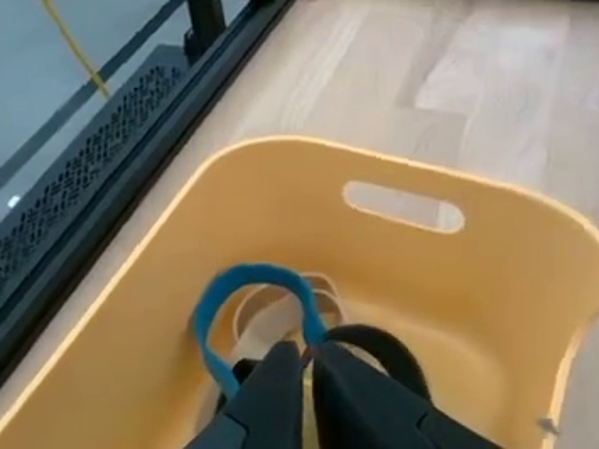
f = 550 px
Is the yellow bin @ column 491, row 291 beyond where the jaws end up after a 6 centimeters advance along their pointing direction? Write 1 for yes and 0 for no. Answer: 1
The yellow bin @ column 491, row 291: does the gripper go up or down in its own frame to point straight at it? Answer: down
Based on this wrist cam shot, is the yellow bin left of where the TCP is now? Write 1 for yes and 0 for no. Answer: 0
